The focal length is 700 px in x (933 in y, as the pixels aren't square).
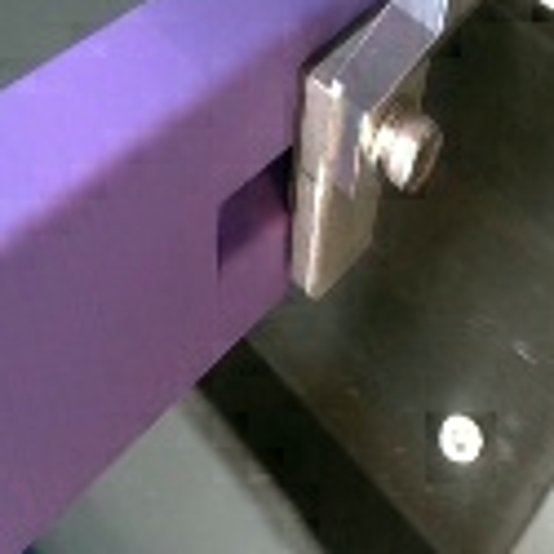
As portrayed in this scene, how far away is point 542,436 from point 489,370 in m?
0.019

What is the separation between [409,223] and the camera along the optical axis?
20.5cm

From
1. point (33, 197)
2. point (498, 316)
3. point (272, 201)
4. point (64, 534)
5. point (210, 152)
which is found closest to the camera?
point (33, 197)

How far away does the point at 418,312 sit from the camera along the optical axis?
0.662 ft

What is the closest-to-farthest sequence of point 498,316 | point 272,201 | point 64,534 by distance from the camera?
point 272,201 < point 498,316 < point 64,534

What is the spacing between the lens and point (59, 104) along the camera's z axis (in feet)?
0.362

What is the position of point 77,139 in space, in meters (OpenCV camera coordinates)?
(-0.031, -0.016, 0.106)

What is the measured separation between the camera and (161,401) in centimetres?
13.9

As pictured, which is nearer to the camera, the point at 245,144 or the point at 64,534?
the point at 245,144

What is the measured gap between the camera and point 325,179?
0.137 meters

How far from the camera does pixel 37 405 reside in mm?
111

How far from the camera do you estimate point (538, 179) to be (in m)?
0.181

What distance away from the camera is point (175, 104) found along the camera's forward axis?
11.3cm

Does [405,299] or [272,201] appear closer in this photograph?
[272,201]

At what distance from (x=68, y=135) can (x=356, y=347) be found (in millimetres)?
122

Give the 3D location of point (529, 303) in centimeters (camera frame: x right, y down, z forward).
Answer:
(6.7, 0.6, 18.8)

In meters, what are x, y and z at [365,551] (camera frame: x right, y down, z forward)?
(0.022, 0.050, 0.168)

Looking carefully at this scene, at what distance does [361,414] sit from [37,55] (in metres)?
0.183

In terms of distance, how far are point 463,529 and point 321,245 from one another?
0.275ft

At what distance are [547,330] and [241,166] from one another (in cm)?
9.9

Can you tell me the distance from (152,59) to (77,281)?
3.2 cm

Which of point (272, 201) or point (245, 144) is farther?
point (272, 201)

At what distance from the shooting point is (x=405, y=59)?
0.410 feet
